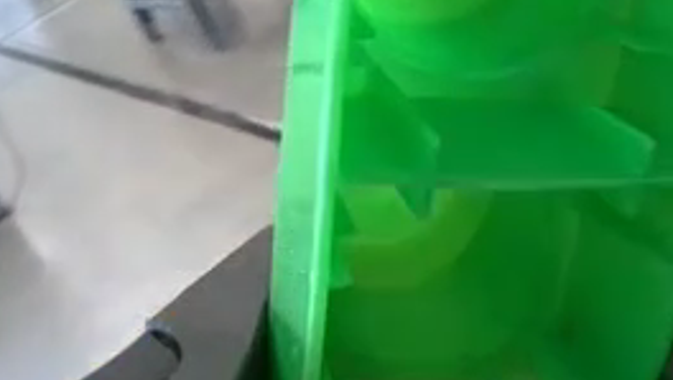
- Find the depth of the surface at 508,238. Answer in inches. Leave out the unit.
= 3.3
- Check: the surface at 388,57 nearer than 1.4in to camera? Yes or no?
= no
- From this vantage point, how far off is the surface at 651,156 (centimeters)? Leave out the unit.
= 7.0
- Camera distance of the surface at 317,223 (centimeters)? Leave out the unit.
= 6.5
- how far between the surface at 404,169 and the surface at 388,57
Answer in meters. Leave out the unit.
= 0.014
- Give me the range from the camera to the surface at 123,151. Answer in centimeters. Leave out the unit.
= 313.4
